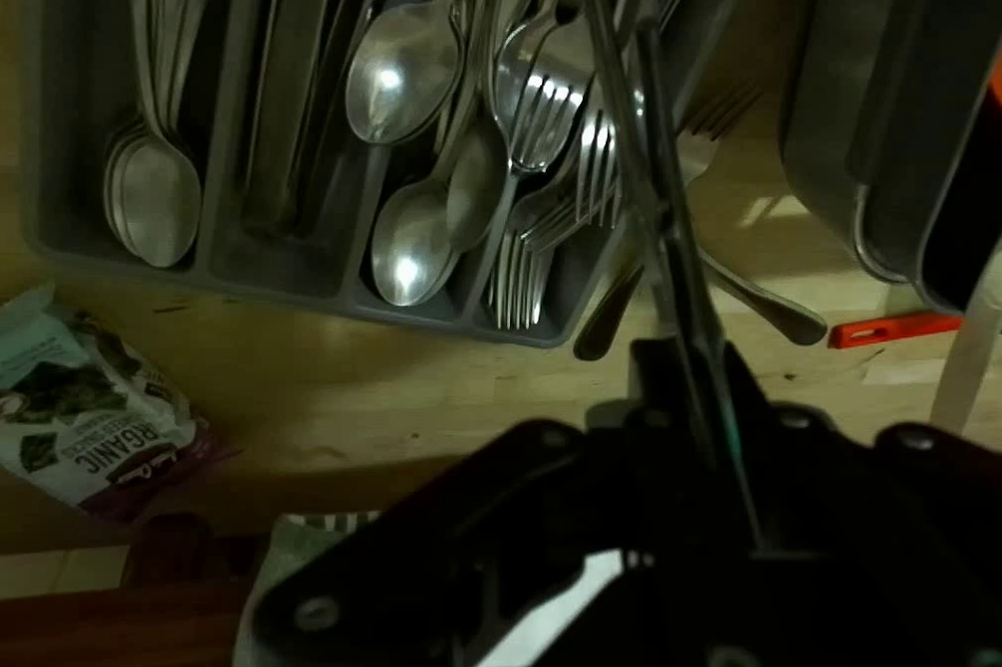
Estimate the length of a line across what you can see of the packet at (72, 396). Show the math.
Physical size ≈ 9.0 cm
Edges: (14, 473), (118, 337)
Size in the image = √((118 - 14)² + (473 - 337)²) = 171 px
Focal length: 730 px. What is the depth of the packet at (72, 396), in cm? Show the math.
Depth = focal length × physical size / size in the image = 730 × 9.0 / 171 = 38.4 cm
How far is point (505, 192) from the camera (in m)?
0.349
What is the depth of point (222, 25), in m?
0.298
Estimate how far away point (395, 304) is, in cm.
36.4
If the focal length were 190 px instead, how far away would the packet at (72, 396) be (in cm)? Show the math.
Depth = focal length × physical size / size in the image = 190 × 9.0 / 171 = 10.0 cm
